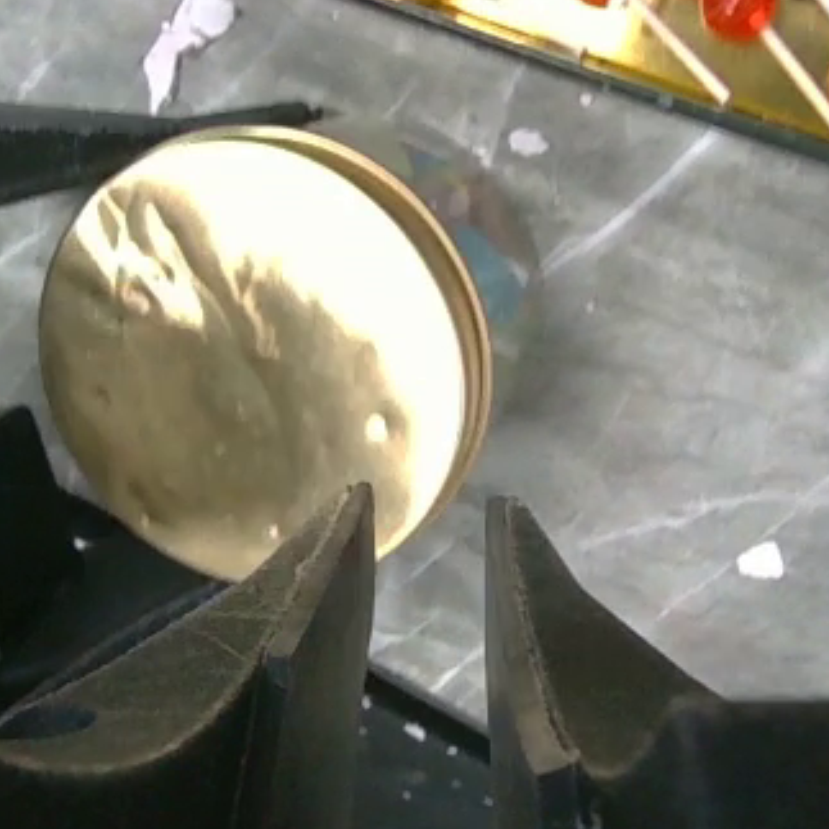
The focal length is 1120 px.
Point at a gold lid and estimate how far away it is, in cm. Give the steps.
Position in the image: (260, 355)
Opposite edges: (80, 214), (428, 514)
Size in the image = sqrt((428 - 80)^2 + (514 - 214)^2) = 459 px
True size ≈ 8.1 cm
Depth = focal length * true size / size in the image = 1120 * 8.1 / 459 = 19.8 cm
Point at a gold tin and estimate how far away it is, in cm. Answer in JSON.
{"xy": [540, 21], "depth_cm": 22.7}
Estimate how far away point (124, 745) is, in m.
0.066
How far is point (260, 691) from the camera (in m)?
0.082
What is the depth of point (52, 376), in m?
0.207
